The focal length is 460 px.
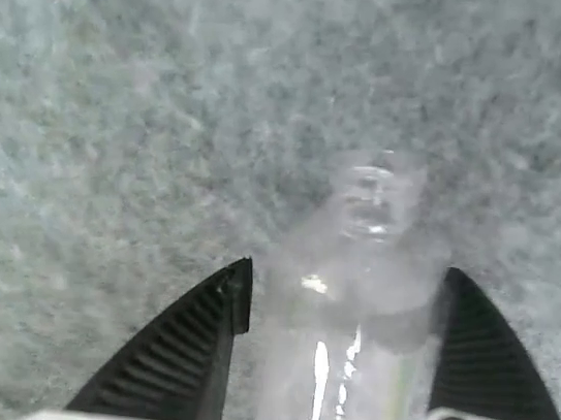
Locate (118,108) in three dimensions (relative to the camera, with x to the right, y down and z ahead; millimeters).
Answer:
(-43, -27, 125)

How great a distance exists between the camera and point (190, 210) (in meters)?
0.136

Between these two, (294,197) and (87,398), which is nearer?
(87,398)

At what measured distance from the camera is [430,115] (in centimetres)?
11.7

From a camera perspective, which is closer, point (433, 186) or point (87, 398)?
point (87, 398)

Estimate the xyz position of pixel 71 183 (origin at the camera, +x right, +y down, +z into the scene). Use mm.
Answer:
(-59, -8, 136)

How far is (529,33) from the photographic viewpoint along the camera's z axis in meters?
0.106

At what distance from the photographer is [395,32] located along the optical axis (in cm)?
10.9

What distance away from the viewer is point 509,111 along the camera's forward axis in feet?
0.374

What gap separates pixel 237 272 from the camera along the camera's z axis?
0.124m

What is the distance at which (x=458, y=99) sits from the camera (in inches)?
4.49

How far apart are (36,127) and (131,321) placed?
6.7 centimetres

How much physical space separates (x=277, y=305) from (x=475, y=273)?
0.060 metres

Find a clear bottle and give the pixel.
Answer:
(362,295)

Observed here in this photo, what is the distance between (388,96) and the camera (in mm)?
116

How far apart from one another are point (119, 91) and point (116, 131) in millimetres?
11
